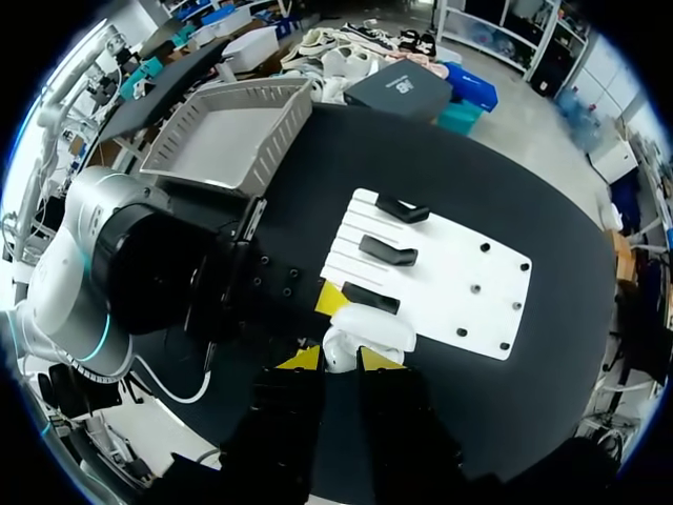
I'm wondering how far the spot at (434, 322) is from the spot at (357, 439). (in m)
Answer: about 0.20 m
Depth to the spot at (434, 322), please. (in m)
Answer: about 0.26 m
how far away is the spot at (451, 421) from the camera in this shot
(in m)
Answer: about 0.24 m
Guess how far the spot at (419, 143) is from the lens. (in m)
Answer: about 0.31 m
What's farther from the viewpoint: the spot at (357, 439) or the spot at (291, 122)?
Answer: the spot at (291, 122)
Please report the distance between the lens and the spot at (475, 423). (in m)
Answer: about 0.23 m
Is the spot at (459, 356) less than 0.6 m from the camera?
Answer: yep
